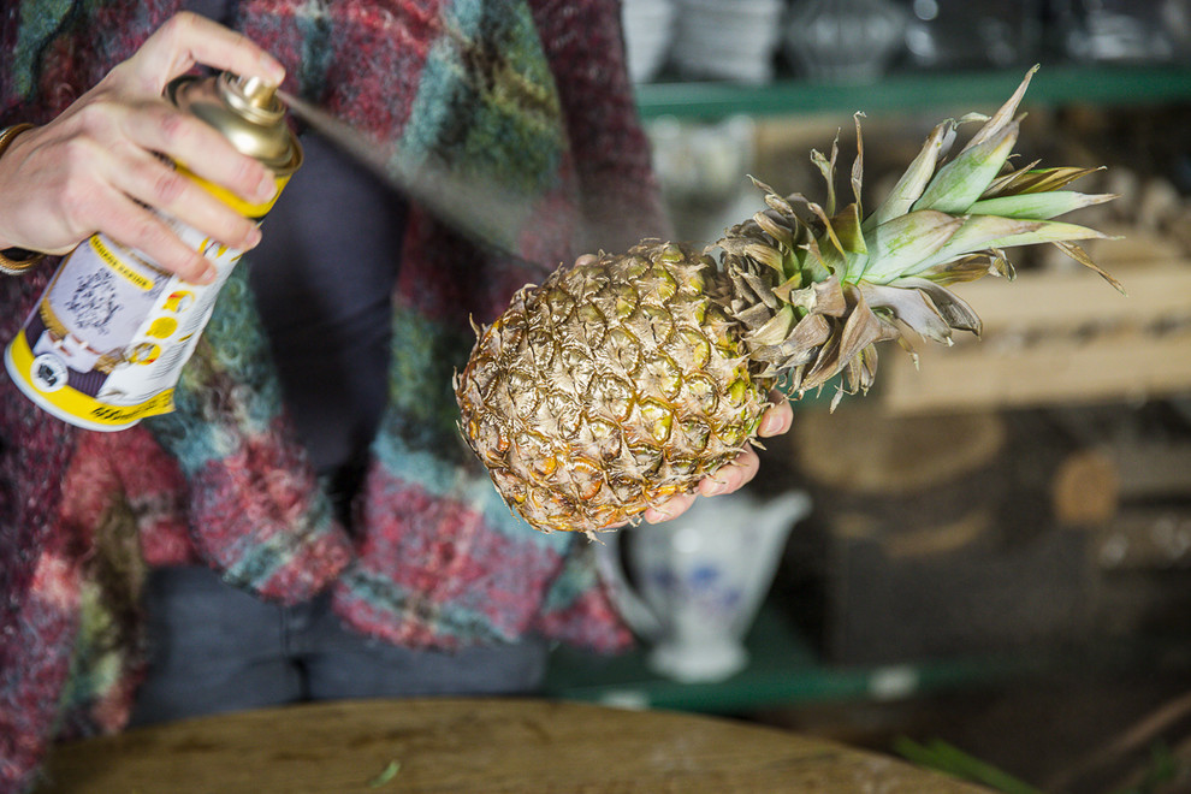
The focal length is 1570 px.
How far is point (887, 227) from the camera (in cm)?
67.4
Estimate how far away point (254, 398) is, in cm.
78.4
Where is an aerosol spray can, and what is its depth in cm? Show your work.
Location: (137, 301)
Opposite edges: (58, 416), (274, 87)
Size in the image = sqrt((274 - 58)**2 + (416 - 87)**2) = 394 px
True size ~ 15.9 cm
Depth = focal length * true size / size in the image = 1570 * 15.9 / 394 = 63.4 cm
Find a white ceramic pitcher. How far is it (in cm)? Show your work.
Location: (701, 580)
Opposite edges: (649, 662), (795, 491)
Size in the image = sqrt((795 - 649)**2 + (662 - 491)**2) = 225 px
True size ~ 17.5 cm
Depth = focal length * true size / size in the image = 1570 * 17.5 / 225 = 122.1 cm
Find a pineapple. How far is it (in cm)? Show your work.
Location: (742, 327)
Opposite edges: (478, 452), (1089, 169)
Size in the image = sqrt((1089 - 478)**2 + (452 - 169)**2) = 673 px
True size ~ 29.5 cm
Depth = focal length * true size / size in the image = 1570 * 29.5 / 673 = 68.8 cm
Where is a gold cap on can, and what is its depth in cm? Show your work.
Location: (242, 116)
Opposite edges: (179, 77), (301, 156)
Size in the image = sqrt((301 - 179)**2 + (156 - 77)**2) = 145 px
True size ~ 5.5 cm
Depth = focal length * true size / size in the image = 1570 * 5.5 / 145 = 59.6 cm
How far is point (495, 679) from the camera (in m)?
0.919
